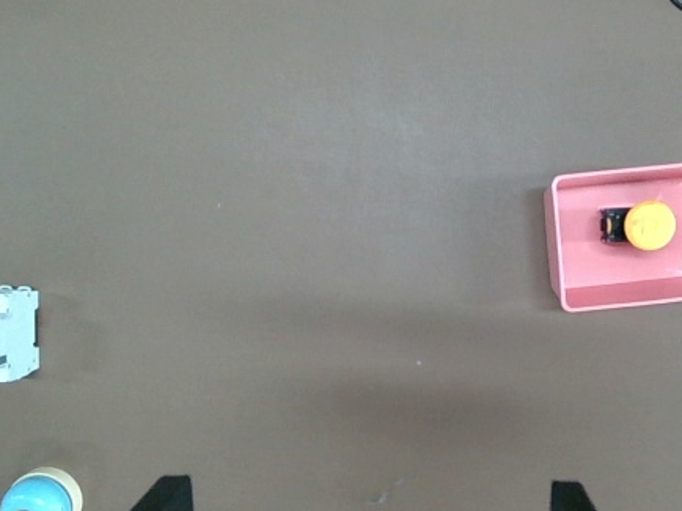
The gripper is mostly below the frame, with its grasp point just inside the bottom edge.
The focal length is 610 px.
In the wrist view, how should the gripper be shifted to sit in line with the pink bin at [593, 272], in centimeters? Round it.
17 centimeters to the right, then 2 centimeters up.
Shift needed to aim at the yellow button, excluding any forward motion, in centimeters? Round it.
19 centimeters to the right, then 6 centimeters up.
What's the approach-axis offset to the yellow button from the fingertips, in centimeters? Round it.
31 centimeters.
